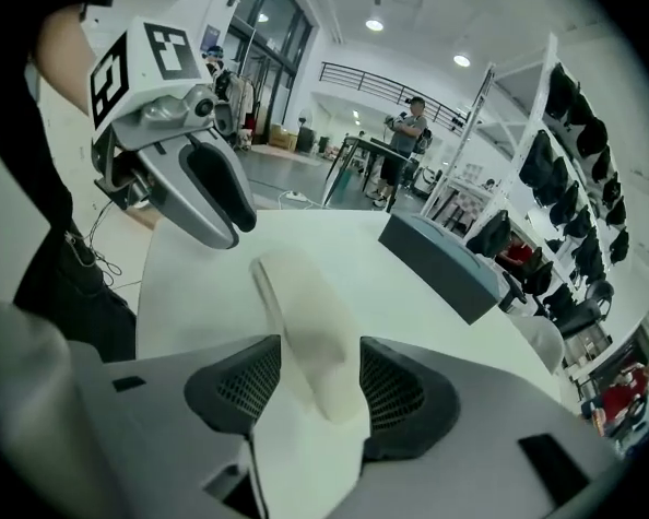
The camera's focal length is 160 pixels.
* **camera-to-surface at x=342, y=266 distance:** 0.26 m
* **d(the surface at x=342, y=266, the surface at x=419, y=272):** 0.16 m
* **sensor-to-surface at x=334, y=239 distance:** 0.31 m
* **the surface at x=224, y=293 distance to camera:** 0.16 m
